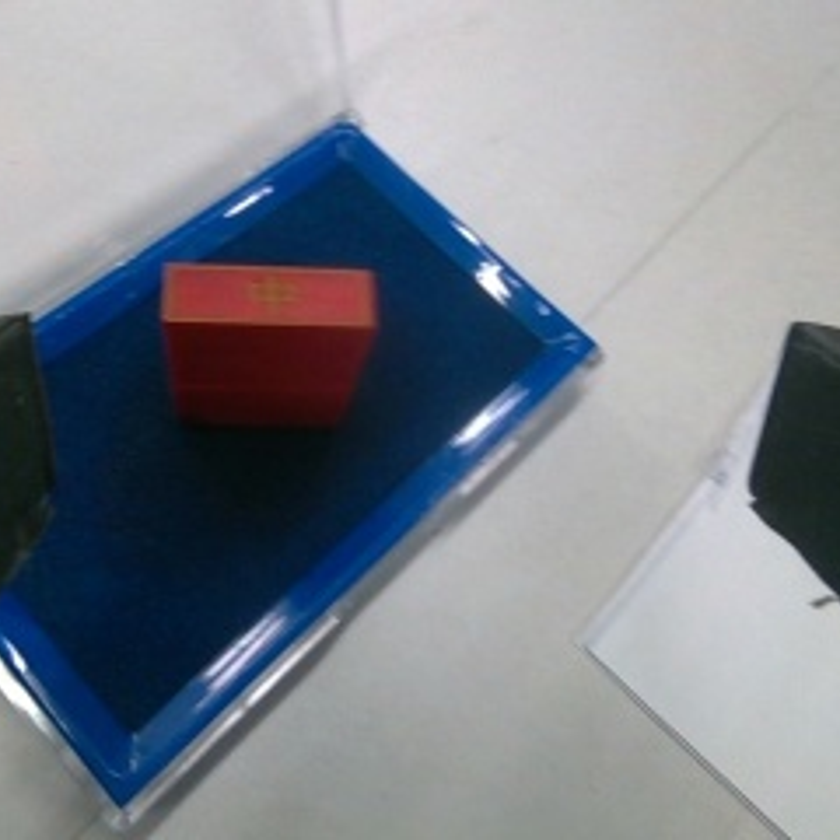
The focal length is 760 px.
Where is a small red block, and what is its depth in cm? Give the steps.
Location: (267, 344)
Edge pixels: (166, 344), (372, 344)
Span in the image = 372 - 166 = 206 px
True span ≈ 3.4 cm
Distance = focal length * true span / span in the image = 760 * 3.4 / 206 = 12.5 cm
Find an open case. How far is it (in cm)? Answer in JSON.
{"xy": [187, 579], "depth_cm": 14.1}
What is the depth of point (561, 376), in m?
0.17
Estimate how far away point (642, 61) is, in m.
0.23
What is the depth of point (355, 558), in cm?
14.6
